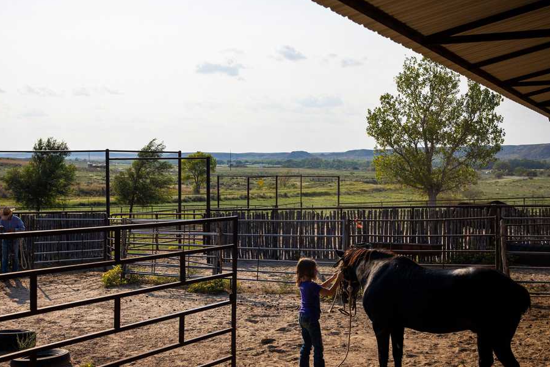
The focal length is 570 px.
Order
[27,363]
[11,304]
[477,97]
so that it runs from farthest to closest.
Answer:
[477,97], [11,304], [27,363]

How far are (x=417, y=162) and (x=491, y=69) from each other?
2375 cm

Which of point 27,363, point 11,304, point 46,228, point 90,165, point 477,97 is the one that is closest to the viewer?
point 27,363

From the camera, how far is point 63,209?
33.3 m

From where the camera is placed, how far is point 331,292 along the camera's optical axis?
5919mm

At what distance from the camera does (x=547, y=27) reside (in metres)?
6.56

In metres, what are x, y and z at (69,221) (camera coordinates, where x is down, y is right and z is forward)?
(1.11, -5.94, 16.27)

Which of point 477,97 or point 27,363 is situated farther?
point 477,97

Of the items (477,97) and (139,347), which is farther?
(477,97)

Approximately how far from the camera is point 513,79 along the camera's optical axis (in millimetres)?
8373

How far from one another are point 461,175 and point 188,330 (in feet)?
81.9

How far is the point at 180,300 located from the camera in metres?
10.7

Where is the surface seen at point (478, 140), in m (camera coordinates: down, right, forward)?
(-2.26, 10.80, 30.55)

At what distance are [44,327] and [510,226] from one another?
14.0 metres

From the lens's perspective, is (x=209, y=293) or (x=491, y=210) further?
(x=491, y=210)

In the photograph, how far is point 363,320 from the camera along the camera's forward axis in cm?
908

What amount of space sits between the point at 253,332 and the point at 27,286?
21.6 feet

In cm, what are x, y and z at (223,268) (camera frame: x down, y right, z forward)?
(203, -124, 1353)

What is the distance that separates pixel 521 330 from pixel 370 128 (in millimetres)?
23532

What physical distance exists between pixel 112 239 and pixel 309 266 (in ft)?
28.8

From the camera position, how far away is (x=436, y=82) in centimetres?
3029

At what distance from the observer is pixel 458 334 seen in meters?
7.99

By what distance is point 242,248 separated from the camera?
17.4 metres
